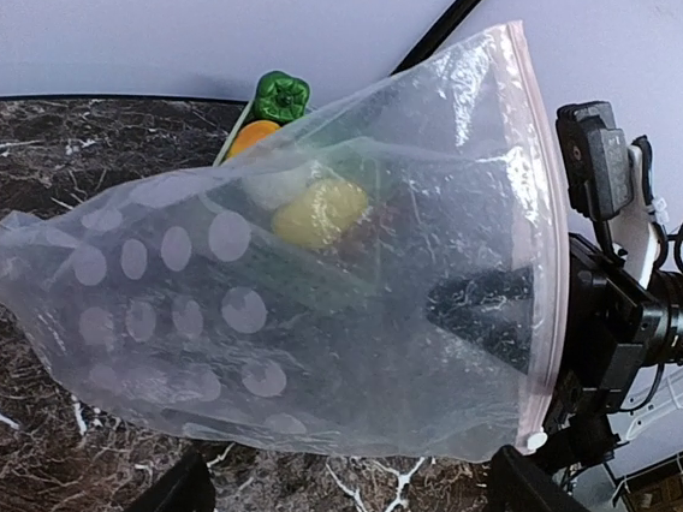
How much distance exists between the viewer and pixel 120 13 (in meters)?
0.407

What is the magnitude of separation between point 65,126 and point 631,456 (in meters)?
1.112

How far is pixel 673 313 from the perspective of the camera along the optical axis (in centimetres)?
17.1

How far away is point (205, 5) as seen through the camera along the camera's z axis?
0.472m

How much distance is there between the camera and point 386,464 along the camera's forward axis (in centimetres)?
40.6

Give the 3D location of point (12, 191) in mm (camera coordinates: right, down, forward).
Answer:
(-332, -65, 321)

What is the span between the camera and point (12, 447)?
0.215 meters

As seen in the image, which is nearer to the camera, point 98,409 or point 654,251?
point 654,251

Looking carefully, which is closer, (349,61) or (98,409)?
(98,409)

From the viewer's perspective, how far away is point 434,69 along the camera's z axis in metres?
0.132

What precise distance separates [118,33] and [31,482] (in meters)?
0.509

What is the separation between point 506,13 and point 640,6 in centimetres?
27.3

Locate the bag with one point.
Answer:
(330, 290)

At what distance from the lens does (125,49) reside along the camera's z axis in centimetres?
45.7

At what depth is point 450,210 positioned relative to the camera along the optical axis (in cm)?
14.6

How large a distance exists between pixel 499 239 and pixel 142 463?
0.304 meters

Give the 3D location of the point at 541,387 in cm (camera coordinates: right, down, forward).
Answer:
(9.5, 6.3, 17.4)

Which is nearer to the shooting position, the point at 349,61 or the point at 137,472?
the point at 137,472
